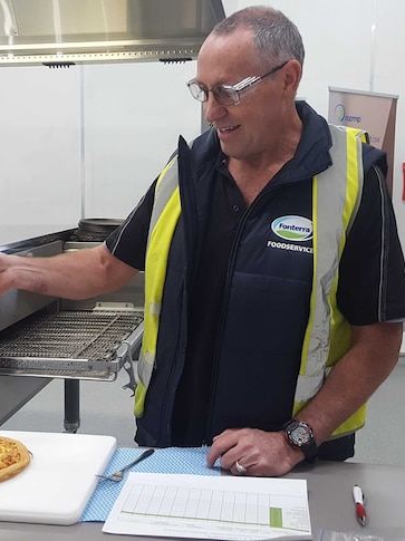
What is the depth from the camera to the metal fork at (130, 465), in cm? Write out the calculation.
Edges: (101, 479), (155, 450)
Real span parallel to the image plane: about 10.4 cm
Span in the image = sqrt((155 - 101)^2 + (479 - 450)^2) = 61 px
Focal length: about 680 px
Distance = focal length * real span / span in the image = 680 * 10.4 / 61 = 115.9 cm
